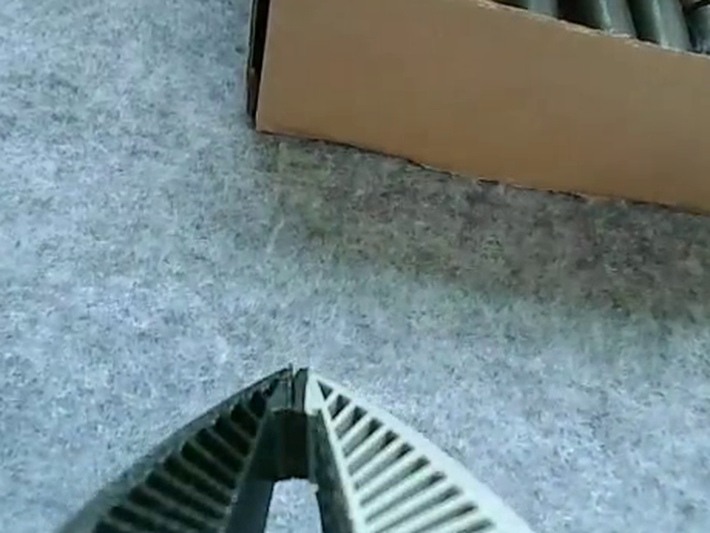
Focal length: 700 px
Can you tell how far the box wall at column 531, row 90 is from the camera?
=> ~6.4 in.
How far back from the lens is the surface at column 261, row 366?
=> ~6.5 in.
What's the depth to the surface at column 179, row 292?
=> ~6.7 in.
